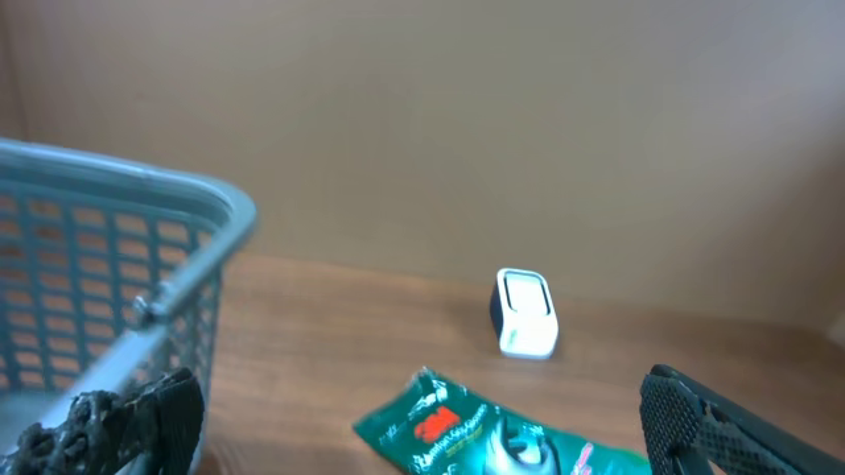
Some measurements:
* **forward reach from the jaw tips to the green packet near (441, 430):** 26.7 centimeters
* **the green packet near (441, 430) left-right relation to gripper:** right
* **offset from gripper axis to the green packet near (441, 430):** 1.9 centimeters to the right and 33.4 centimeters down
